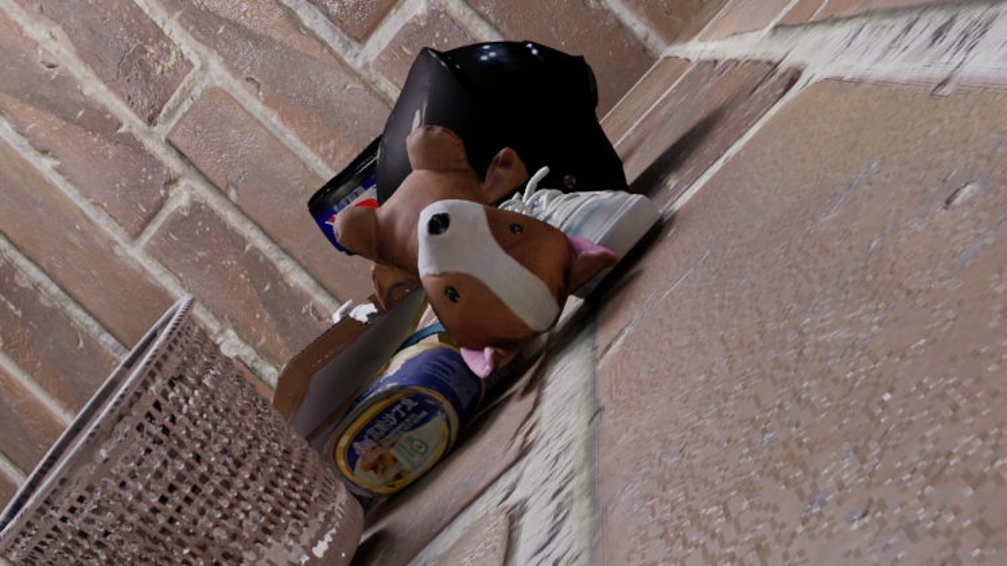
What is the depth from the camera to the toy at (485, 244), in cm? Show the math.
Edges: (409, 134), (581, 287)
Real size across the line of sight ≈ 15.9 cm
Size in the image = √((581 - 409)² + (287 - 134)²) = 230 px
Focal length ≈ 1240 px
Distance = focal length · real size / size in the image = 1240 · 15.9 / 230 = 85.7 cm
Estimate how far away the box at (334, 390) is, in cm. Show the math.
Edges: (418, 290), (328, 468)
Real size across the line of sight ≈ 16.5 cm
Size in the image = √((418 - 328)² + (468 - 290)²) = 199 px
Distance = focal length · real size / size in the image = 1240 · 16.5 / 199 = 102.8 cm
